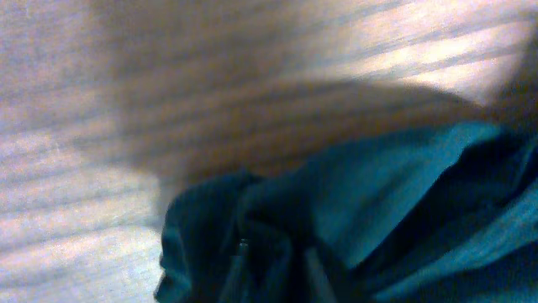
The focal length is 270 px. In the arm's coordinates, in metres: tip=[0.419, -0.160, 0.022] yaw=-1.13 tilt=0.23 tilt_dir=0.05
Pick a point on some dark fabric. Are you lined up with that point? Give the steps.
Dark fabric: pixel (430, 204)
Going straight down, the gripper lands at: (268, 248)
Offset right in the image ~ 0.065 m
Offset up in the image ~ 0.010 m
Image right, in the arm's axes = (cos(yaw), sin(yaw)) = (cos(-1.13), sin(-1.13)) = (0.427, -0.904)
Image up, in the arm's axes = (-sin(yaw), cos(yaw)) = (0.904, 0.427)
Move = offset right * image right + offset up * image up = 0.065 * (0.427, -0.904) + 0.010 * (0.904, 0.427) = (0.037, -0.054) m
Goal = tip + move = (0.419, -0.160) + (0.037, -0.054) = (0.456, -0.214) m
Distance to move = sqrt(0.037**2 + (-0.054)**2) = 0.065 m
Lined up (within 0.02 m)? 0.065 >= 0.02, so no
